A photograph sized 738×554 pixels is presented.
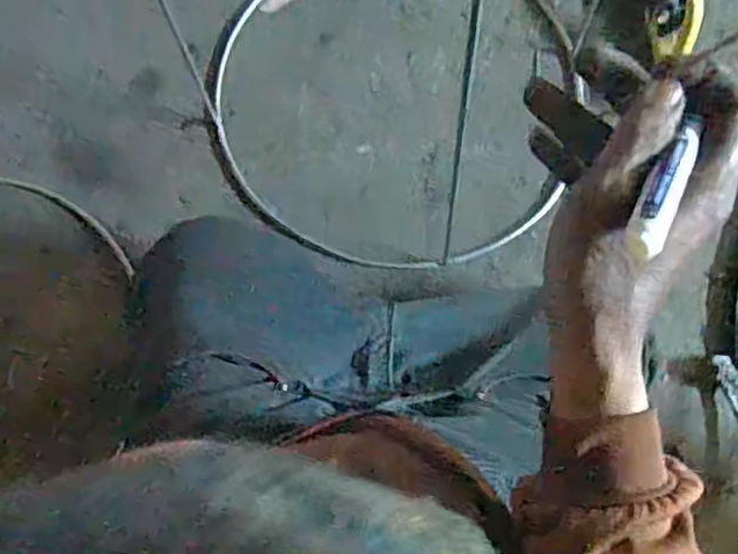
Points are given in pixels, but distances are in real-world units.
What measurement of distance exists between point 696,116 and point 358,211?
55.1cm

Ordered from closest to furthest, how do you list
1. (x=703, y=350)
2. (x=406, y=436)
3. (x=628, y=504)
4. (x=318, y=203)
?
(x=628, y=504)
(x=406, y=436)
(x=703, y=350)
(x=318, y=203)

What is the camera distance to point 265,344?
1.856 ft

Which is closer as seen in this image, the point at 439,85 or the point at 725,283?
the point at 725,283

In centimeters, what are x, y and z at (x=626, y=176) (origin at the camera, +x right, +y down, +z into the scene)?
(10.8, -3.9, 30.3)

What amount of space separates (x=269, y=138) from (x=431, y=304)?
0.310m

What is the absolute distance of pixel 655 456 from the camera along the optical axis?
31.8 centimetres

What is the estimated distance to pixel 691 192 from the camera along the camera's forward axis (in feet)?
0.996

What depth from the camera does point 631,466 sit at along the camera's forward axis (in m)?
0.310

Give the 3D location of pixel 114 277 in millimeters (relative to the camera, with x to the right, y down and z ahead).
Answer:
(-297, 10, 889)

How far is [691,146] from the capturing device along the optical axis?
31.0cm

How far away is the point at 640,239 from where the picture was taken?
278 mm

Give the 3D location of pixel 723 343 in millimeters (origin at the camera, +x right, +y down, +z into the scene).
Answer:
(386, 75, 755)

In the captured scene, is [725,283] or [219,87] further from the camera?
[219,87]

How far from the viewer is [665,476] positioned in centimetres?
31.6

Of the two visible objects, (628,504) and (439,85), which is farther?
(439,85)

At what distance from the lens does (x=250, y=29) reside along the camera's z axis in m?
0.909

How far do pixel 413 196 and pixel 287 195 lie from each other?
0.464 ft

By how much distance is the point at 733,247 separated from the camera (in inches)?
31.46

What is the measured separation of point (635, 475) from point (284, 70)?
27.61 inches

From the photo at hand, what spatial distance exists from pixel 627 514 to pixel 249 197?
2.057 feet

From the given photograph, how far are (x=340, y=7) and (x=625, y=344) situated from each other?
719 millimetres

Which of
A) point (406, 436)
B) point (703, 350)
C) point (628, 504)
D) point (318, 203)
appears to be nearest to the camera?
point (628, 504)
